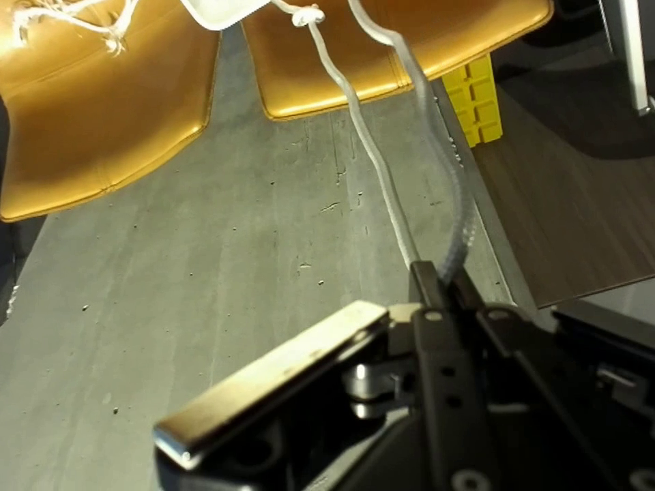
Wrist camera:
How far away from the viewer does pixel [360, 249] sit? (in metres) 0.560 metres
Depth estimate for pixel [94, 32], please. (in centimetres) 78.2 centimetres
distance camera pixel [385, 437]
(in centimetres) 9.0 centimetres
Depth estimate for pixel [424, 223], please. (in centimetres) 54.5 centimetres
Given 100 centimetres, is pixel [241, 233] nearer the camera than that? yes
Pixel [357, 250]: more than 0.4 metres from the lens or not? yes
